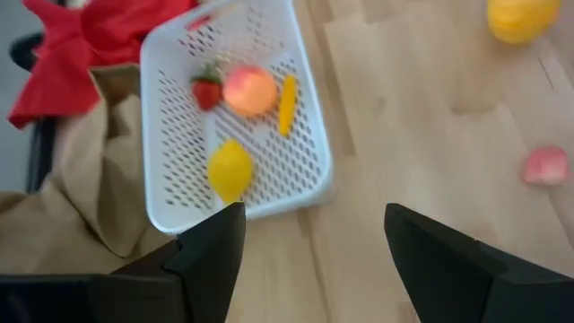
Which way should the gripper move sideways to bump into the pink round toy located at (249, 91), right or left, from the camera's view?
left
If you convert top-origin pixel y to y-up coordinates using y' = height - y, which has the smaller y', the yellow lemon-like toy located at (230, 170) or the thin orange strip-shaped toy located at (286, 106)?
the yellow lemon-like toy
